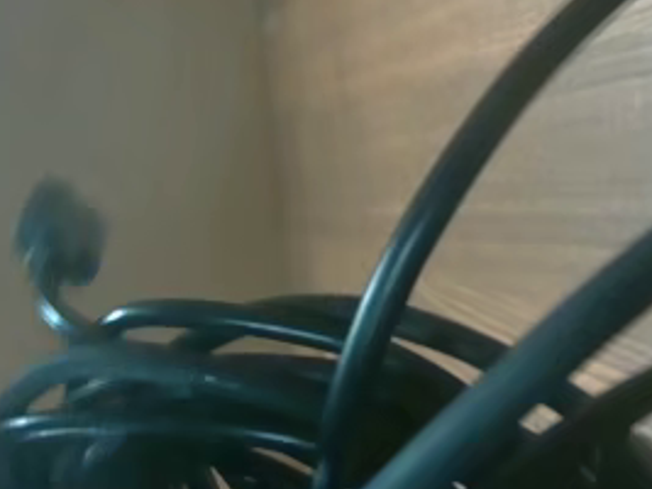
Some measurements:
- Which is at less depth: point (335, 409) or point (25, 279)? Reply in plain English.
- Comparing point (335, 409) with point (25, 279), the nearer to the camera is point (335, 409).
- Which is at less depth: point (487, 265) or point (123, 145)? Reply in plain English.
- Comparing point (487, 265) with point (123, 145), the nearer to the camera is point (487, 265).
- Which is at less depth: point (355, 221) or point (213, 8)? Reply in plain English.
- Comparing point (355, 221) with point (213, 8), the nearer to the camera is point (355, 221).
- how far point (213, 8) from point (123, 145)
Reply in plain English.
- A straight line from point (213, 8) to point (123, 145) would be 6.6 in long.
- Let me know the depth of point (379, 216). Reply in plain English.
- The range from the camera to point (379, 216) is 22.5 in.
